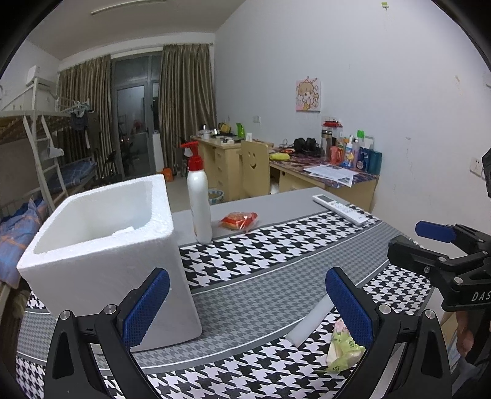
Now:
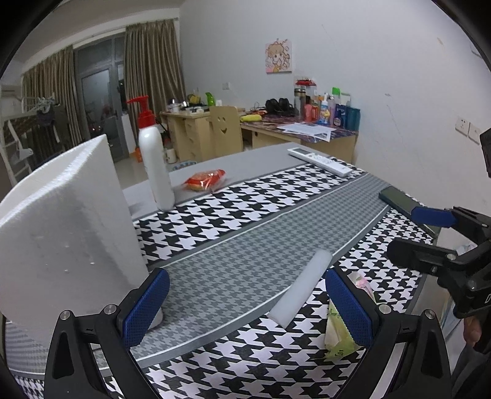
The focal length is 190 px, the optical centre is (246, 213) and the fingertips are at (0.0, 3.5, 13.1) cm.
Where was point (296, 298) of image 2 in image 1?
[308, 325]
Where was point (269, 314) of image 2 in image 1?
[286, 336]
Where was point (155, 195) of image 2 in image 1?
[196, 230]
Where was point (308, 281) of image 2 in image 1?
[319, 314]
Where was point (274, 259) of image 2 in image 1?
[294, 295]
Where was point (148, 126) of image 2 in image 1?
[198, 170]
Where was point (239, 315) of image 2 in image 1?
[263, 335]
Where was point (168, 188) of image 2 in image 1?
[208, 225]
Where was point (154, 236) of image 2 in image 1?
[194, 265]
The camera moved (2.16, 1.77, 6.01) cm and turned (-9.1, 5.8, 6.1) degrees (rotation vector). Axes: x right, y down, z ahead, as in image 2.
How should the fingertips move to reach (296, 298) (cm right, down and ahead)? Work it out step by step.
In image 1: (308, 325)
Lens distortion: too large to triangulate
Estimated depth ≈ 17.1 cm
Right of the camera ≈ 5.0 cm
Down from the camera ≈ 8.4 cm
From the fingertips = (right, down, depth) - fingertips = (5.0, 8.4, 17.1) - (0.0, 3.5, 13.1) = (5.0, 4.9, 4.0) cm
Would the fingertips close on that exact spot? no
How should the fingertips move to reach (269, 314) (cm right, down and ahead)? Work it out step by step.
In image 1: (286, 336)
Lens distortion: too large to triangulate
Estimated depth ≈ 16.1 cm
Right of the camera ≈ 2.1 cm
Down from the camera ≈ 9.5 cm
From the fingertips = (right, down, depth) - fingertips = (2.1, 9.5, 16.1) - (0.0, 3.5, 13.1) = (2.1, 6.0, 3.0) cm
Would the fingertips close on that exact spot? no
